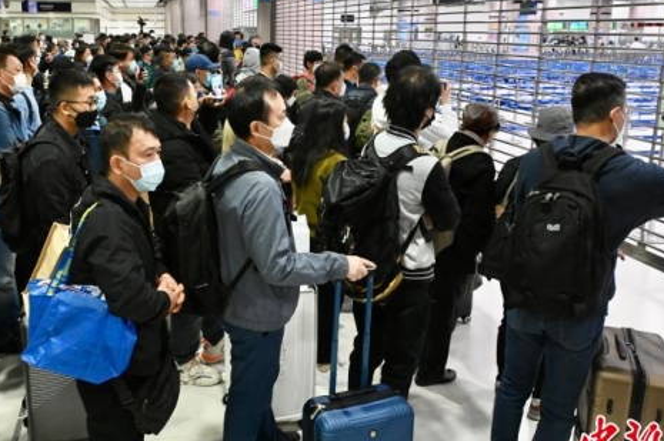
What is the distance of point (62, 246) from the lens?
2.02m

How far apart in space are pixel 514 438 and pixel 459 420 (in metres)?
0.66

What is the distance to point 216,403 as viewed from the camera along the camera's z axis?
3.29 metres

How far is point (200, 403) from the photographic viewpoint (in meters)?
3.28

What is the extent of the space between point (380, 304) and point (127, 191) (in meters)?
1.23

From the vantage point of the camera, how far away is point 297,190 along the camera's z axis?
3.25 metres

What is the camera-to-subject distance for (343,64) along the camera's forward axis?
17.4ft

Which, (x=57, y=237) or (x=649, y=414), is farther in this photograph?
(x=649, y=414)

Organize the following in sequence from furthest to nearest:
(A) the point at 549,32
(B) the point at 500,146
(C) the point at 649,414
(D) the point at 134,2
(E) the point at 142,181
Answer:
(D) the point at 134,2, (B) the point at 500,146, (A) the point at 549,32, (C) the point at 649,414, (E) the point at 142,181

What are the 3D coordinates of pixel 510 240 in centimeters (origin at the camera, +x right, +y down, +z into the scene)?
(65, 7, 240)

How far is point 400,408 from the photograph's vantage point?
2.30 meters

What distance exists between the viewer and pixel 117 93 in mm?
5195

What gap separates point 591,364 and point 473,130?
1228mm

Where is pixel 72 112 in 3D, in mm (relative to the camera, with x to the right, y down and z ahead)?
(-1307, -544, 2981)

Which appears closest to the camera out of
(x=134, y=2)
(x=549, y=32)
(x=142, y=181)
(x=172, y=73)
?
(x=142, y=181)

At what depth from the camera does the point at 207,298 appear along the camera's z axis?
2216mm

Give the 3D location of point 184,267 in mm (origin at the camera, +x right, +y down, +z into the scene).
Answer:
(-527, 168, 2192)

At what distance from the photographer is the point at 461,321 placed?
4387mm

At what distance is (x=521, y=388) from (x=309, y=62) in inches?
169

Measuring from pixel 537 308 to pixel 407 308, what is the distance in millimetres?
596

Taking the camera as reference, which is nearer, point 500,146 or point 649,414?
point 649,414

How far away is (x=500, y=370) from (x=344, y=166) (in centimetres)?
155

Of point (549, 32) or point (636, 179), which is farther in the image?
point (549, 32)
